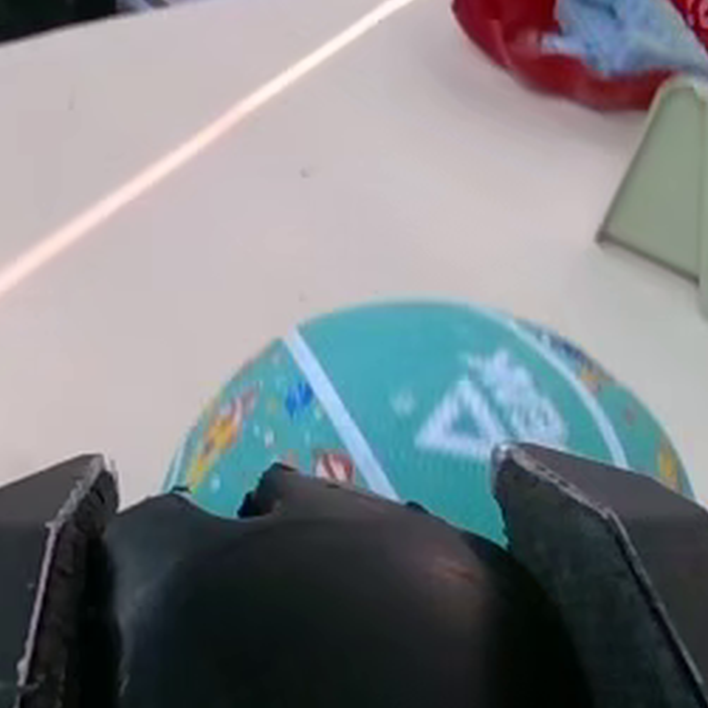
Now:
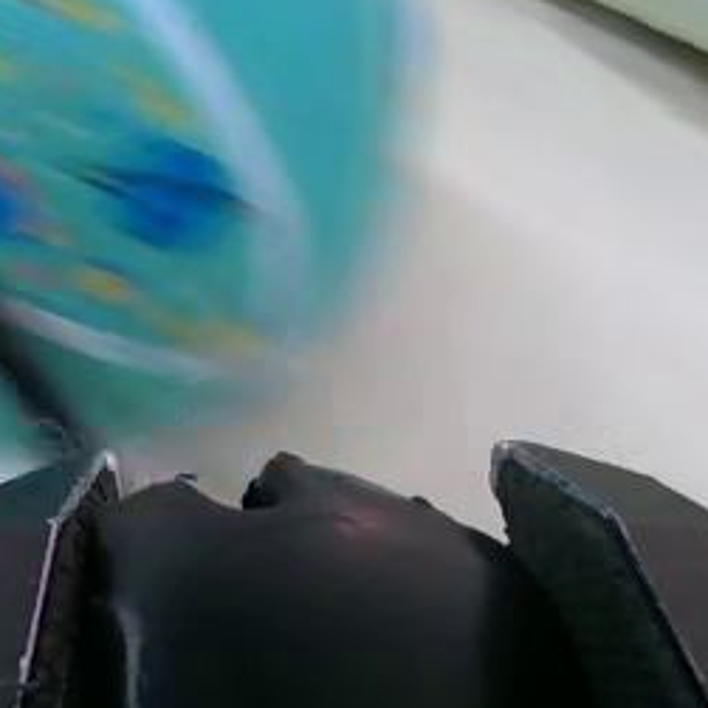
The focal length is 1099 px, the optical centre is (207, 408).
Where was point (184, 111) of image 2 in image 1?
hidden
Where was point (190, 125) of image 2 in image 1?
hidden
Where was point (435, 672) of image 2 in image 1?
on the gripper
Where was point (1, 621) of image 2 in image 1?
on the gripper
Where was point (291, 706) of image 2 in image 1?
on the gripper
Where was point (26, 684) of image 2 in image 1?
on the gripper
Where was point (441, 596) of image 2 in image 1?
on the gripper
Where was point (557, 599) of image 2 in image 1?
on the gripper
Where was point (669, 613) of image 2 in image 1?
on the gripper
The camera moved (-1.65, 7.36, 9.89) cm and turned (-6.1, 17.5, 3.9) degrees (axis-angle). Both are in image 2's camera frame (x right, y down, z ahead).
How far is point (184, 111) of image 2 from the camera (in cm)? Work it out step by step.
Same point in image 1: hidden, so can't triangulate
Depth ≈ 18.7 cm
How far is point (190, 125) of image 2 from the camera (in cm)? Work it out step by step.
Same point in image 1: hidden, so can't triangulate
Depth ≈ 18.8 cm
